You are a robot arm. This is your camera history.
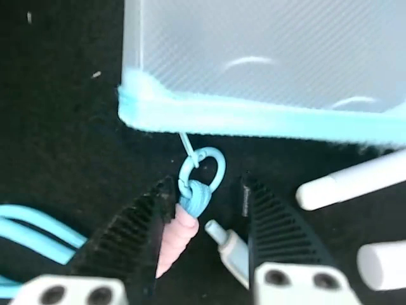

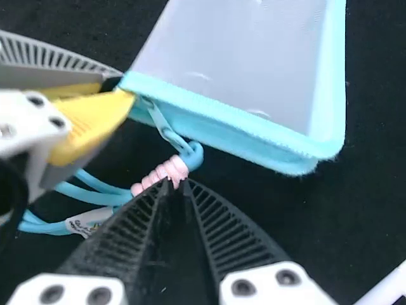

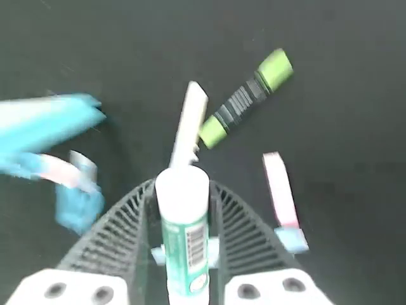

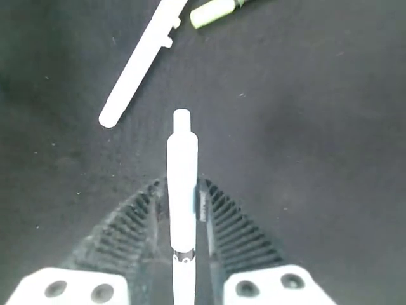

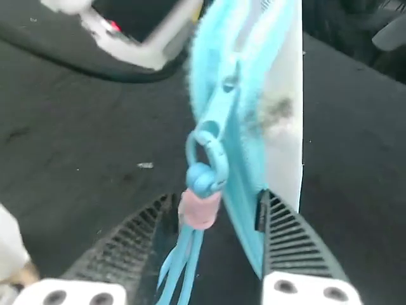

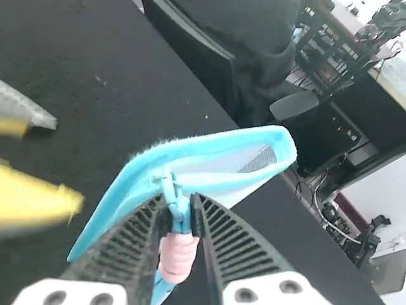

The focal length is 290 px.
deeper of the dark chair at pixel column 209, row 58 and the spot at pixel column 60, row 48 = the dark chair at pixel column 209, row 58
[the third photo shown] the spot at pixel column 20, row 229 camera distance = 29 centimetres
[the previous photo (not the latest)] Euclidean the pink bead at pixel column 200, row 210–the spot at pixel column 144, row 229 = 3 centimetres
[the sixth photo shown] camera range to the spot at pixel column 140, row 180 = 15 centimetres
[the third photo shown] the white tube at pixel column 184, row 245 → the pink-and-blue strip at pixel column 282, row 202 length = 18 centimetres
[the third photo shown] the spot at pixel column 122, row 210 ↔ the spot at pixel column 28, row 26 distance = 36 centimetres
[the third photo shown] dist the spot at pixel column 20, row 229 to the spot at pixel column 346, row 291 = 32 centimetres
